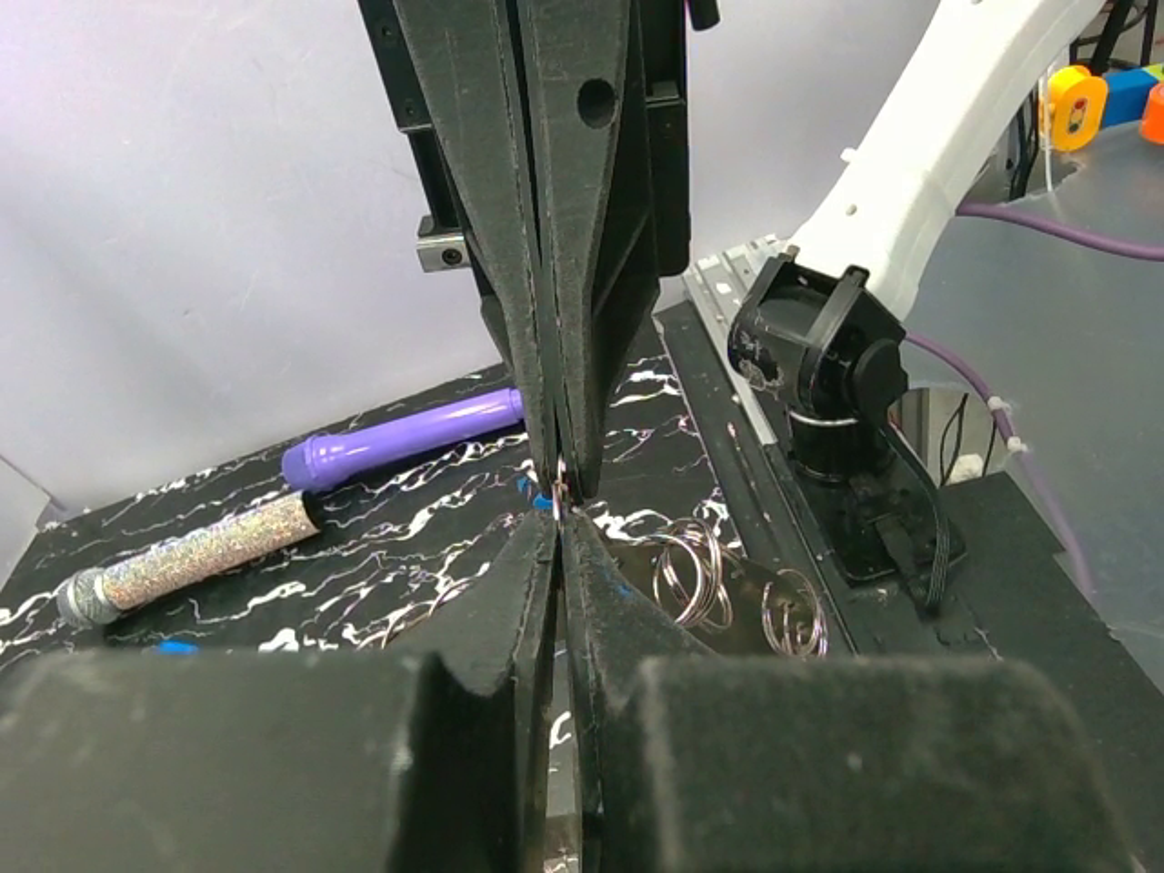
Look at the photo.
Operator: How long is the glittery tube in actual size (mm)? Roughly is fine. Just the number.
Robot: 219
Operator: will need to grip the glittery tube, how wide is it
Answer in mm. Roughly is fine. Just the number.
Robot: 41
